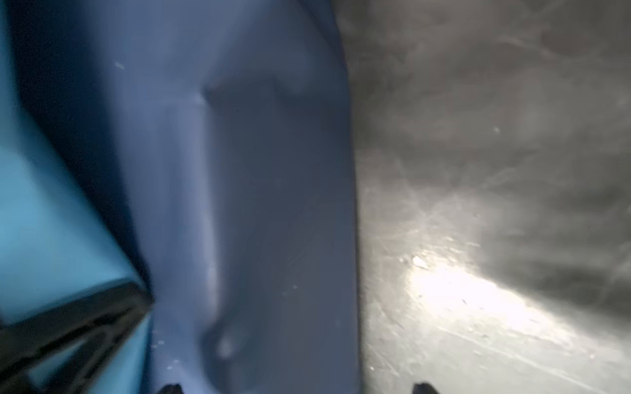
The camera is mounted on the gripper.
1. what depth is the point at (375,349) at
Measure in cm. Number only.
16
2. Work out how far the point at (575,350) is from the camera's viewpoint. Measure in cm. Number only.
11
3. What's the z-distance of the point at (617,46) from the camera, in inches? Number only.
4
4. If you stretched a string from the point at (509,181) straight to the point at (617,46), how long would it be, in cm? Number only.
4
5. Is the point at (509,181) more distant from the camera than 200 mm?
no
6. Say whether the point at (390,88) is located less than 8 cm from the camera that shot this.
no
